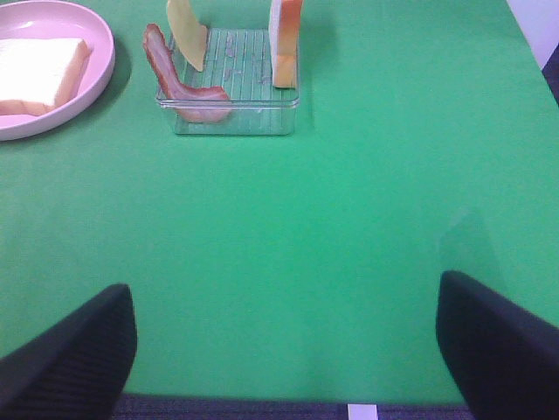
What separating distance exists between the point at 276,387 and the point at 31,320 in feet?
0.624

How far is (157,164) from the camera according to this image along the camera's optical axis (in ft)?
1.366

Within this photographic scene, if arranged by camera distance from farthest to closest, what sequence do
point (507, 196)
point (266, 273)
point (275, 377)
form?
point (507, 196) > point (266, 273) > point (275, 377)

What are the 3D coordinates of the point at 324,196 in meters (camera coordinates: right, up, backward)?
(0.041, -0.002, -0.396)

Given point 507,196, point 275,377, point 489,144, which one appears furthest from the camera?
point 489,144

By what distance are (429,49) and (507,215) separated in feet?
0.743

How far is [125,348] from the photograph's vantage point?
11.2 cm

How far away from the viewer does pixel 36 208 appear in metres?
0.389

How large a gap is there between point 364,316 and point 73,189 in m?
0.278

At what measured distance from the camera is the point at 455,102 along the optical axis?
1.518ft

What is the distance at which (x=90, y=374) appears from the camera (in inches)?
3.71

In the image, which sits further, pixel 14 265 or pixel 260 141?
pixel 260 141

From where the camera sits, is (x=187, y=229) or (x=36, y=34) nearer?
(x=187, y=229)

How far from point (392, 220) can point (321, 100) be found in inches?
6.23

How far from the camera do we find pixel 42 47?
476mm

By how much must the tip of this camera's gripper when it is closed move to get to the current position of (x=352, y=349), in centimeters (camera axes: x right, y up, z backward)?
(5.3, -8.2, -20.0)

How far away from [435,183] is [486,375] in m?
0.327

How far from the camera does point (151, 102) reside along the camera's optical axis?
0.462 m

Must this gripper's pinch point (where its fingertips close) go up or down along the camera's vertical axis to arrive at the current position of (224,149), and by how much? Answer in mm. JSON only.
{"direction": "up", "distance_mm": 76}

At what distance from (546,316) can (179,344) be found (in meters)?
0.276

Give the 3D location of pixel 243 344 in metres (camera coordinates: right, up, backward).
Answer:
(-0.027, -0.110, -0.323)

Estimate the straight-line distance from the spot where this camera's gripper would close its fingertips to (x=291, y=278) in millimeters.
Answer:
234

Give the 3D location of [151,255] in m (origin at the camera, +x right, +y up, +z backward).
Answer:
(-0.106, -0.050, -0.363)

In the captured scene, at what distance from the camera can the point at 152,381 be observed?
30.8cm

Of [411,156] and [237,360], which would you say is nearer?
[237,360]

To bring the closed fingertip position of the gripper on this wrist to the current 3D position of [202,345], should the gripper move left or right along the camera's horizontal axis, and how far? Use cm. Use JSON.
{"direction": "left", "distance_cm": 5.7}

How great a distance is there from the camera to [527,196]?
396 millimetres
